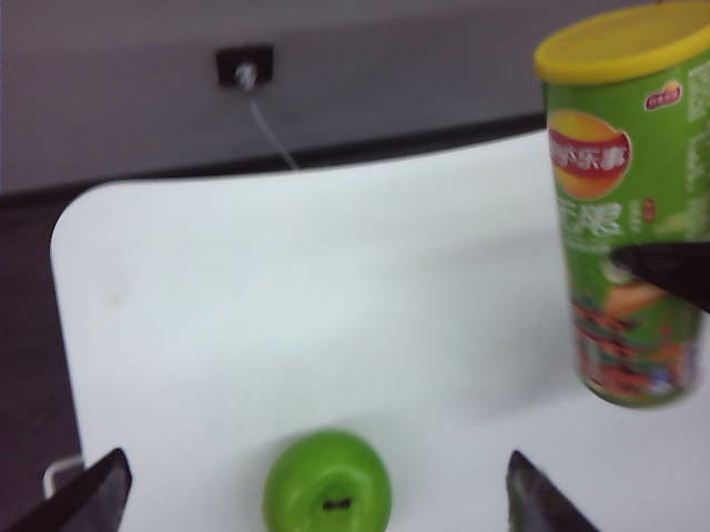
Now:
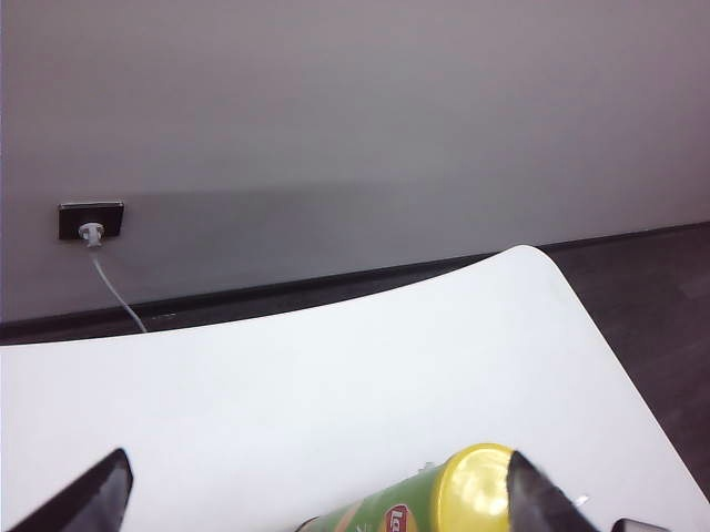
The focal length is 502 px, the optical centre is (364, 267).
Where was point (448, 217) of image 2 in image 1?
hidden
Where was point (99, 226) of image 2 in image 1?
[252, 70]
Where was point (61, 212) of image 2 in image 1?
[218, 57]
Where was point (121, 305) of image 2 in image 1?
[278, 152]
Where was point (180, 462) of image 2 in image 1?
[313, 293]
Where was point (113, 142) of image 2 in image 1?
out of view
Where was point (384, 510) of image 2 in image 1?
moved
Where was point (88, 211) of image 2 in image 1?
[241, 54]
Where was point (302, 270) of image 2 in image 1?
[454, 118]
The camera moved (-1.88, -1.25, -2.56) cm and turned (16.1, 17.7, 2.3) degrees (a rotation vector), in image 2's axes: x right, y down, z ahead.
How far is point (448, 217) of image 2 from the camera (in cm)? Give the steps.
Same point in image 1: hidden, so can't triangulate
Estimated depth ≈ 126.8 cm
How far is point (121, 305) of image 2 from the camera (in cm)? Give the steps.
Same point in image 1: (278, 152)
Lens distortion: small
With the camera's turn undone = (278, 152) rotated by (-16.1, -17.7, -2.3) degrees = (105, 299)
Disparity in x = 105 - 121 = -16 px
Pixels from centre = 105 - 364 = -259 px
Depth = (focal length · move right - pixels from centre · move ahead) / disparity = (502 · (-1.88) - (-259) · (-2.56)) / (-16) = (-943.76 - 663.04) / (-16) = -1606.8 / (-16) = 100.4 cm
